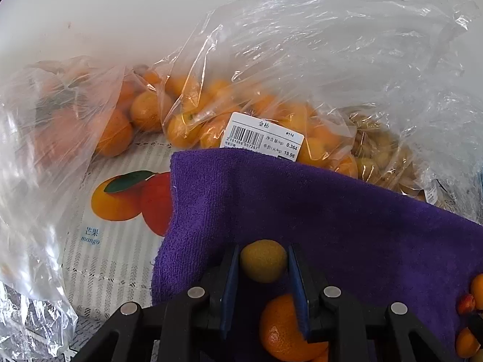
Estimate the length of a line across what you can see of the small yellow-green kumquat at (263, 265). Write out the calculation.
Actual span ≈ 2.3 cm
Edges: (263, 239), (263, 283)
Span in the image = 283 - 239 = 44 px
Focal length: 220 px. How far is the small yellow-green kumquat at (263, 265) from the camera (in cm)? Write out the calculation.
Distance from the camera = focal length × actual span / span in the image = 220 × 2.3 / 44 = 11.5 cm
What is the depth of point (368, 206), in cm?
14.9
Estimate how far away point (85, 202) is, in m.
0.131
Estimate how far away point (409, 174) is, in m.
0.170
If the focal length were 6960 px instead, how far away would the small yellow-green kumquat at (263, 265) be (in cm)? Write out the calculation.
Distance from the camera = focal length × actual span / span in the image = 6960 × 2.3 / 44 = 363.8 cm
